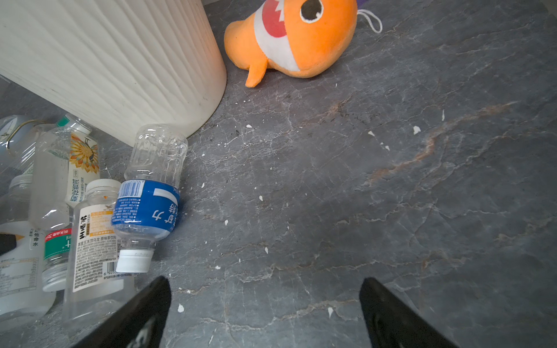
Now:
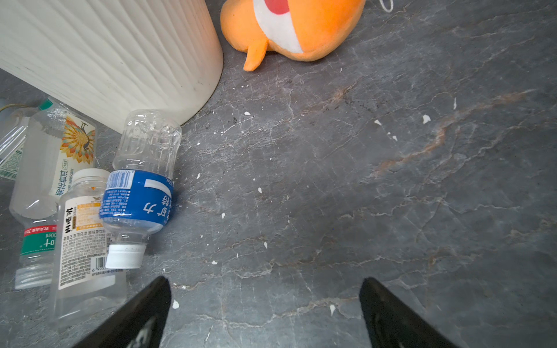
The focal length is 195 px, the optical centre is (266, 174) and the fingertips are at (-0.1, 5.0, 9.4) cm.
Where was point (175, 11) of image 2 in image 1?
[183, 36]
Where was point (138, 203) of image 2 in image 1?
[148, 210]
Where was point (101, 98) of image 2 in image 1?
[115, 114]
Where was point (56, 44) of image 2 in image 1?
[78, 68]
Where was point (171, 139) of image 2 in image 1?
[177, 151]
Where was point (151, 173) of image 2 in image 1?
[159, 183]
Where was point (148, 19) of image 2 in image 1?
[159, 45]
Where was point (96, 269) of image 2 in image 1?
[107, 273]
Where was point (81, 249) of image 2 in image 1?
[94, 254]
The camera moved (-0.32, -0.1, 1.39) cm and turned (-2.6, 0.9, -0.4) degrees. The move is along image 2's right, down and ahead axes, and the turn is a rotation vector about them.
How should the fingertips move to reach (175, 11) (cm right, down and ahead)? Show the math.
Same point in image 1: (183, 36)
Lens distortion: small
Without the rotation = (183, 36) rotated by (2.6, -0.9, 0.4) degrees = (177, 21)
Disparity in y = 21 − 11 = 10 px
Pixels from centre = 21 − 174 = -153 px
Depth = (focal length × move down − pixels from centre × move ahead) ÷ disparity = (195 × (-0.1) − (-153) × 1.39) ÷ 10 = (-19.5 − (-212.67)) ÷ 10 = 193.17 ÷ 10 = 19.3 cm
Right of the camera ≈ -9.0 cm
Down from the camera ≈ -15.1 cm
From the fingertips = (right, down, depth) − fingertips = (-9.0, -15.1, 19.3) − (-0.1, 5.0, 9.4) = (-8.9, -20.1, 9.9) cm
Is that point where the fingertips would close? no
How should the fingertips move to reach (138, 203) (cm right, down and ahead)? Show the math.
Same point in image 1: (148, 210)
Lens distortion: small
Without the rotation = (148, 210) rotated by (2.6, -0.9, 0.4) degrees = (144, 200)
Disparity in x = 144 − 138 = 6 px, too small to triangulate
Depth ≈ 19.1 cm
Right of the camera ≈ -12.4 cm
Down from the camera ≈ 2.7 cm
From the fingertips = (right, down, depth) − fingertips = (-12.4, 2.7, 19.1) − (-0.1, 5.0, 9.4) = (-12.3, -2.3, 9.7) cm
Is that point where the fingertips would close? no
